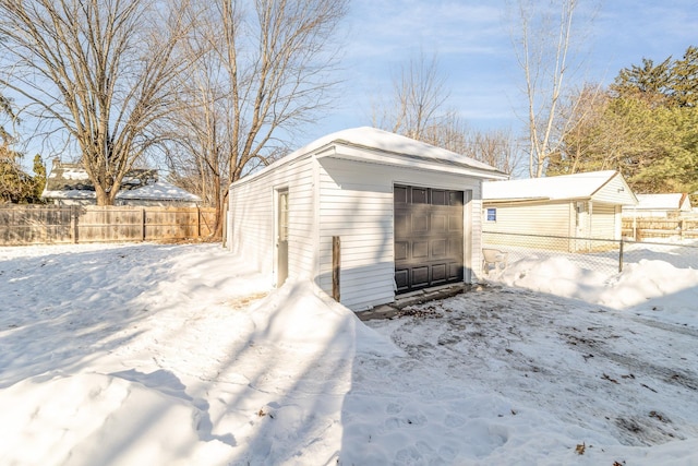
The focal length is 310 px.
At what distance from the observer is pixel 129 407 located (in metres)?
2.00

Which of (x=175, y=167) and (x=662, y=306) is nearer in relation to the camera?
(x=662, y=306)

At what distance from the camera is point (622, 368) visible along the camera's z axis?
3.51 metres

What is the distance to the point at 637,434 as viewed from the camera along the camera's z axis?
7.95 feet

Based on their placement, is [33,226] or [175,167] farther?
[175,167]

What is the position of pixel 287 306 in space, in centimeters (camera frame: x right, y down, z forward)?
(-90, 107, 455)

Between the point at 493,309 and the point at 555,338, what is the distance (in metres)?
1.35

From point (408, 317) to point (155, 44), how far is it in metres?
16.6

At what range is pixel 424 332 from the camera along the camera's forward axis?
14.9 feet

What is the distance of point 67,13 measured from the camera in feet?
41.7

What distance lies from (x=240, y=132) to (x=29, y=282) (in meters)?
11.8

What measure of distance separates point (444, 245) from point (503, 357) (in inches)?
131

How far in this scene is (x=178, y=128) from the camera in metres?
14.8

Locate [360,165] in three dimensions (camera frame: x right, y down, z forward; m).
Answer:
(0.20, -1.16, 5.32)

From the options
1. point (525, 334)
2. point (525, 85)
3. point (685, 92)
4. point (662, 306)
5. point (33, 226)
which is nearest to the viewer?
point (525, 334)

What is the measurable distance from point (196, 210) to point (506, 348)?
645 inches

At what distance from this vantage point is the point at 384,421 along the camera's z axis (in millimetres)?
2422

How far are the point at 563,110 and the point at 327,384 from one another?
2463cm

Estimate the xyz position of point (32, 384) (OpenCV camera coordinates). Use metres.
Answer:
(-2.15, 1.03, 2.11)

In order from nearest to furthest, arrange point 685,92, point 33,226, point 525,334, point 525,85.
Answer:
point 525,334 < point 33,226 < point 525,85 < point 685,92

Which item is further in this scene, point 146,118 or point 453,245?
point 146,118

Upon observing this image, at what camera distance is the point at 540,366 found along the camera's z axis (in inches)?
139

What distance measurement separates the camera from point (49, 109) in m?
12.8
